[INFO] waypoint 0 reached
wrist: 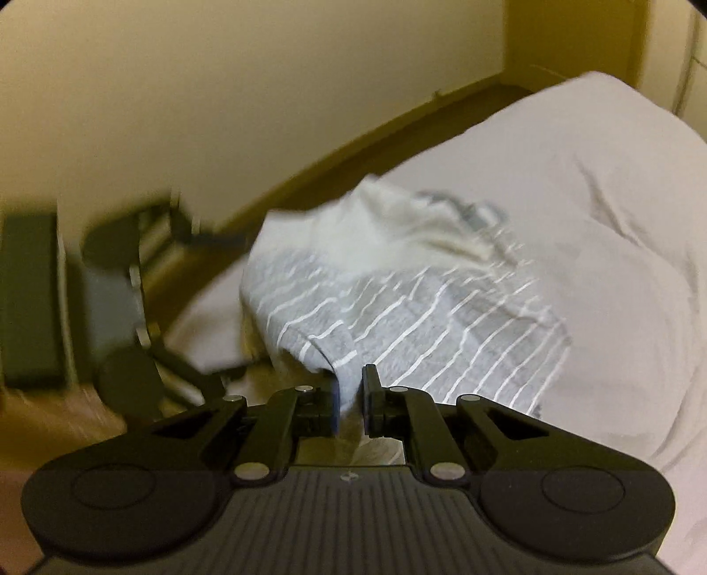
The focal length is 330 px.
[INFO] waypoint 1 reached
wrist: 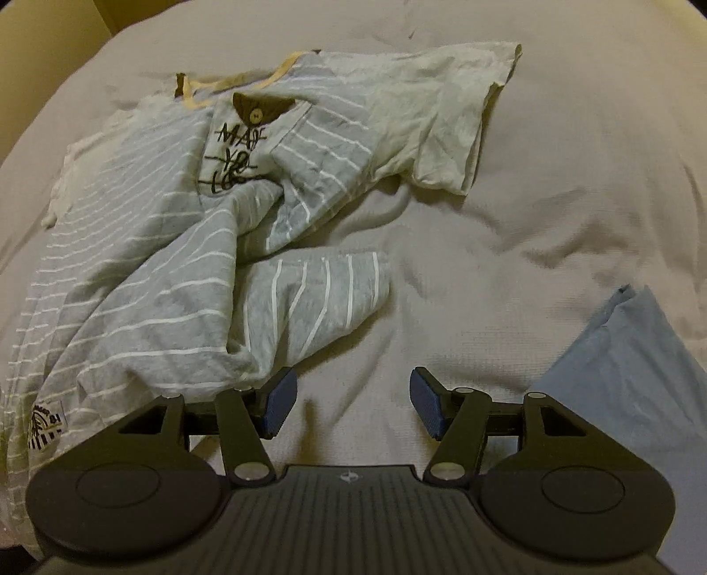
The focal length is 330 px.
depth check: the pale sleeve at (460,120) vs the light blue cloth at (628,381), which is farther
pale sleeve

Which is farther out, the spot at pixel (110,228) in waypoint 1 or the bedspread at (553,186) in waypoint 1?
spot at pixel (110,228) in waypoint 1

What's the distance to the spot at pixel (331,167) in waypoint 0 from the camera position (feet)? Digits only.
5

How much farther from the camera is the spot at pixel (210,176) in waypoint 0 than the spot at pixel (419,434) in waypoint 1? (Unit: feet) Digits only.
3

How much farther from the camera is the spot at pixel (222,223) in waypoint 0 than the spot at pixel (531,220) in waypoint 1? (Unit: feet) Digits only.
3

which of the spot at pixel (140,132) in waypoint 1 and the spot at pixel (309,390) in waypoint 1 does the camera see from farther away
spot at pixel (140,132) in waypoint 1

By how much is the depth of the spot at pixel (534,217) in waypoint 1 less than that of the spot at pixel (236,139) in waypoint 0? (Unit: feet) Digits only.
3

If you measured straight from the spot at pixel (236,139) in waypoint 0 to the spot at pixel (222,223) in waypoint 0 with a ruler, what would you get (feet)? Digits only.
1

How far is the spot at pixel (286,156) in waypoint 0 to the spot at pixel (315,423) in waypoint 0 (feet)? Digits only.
5

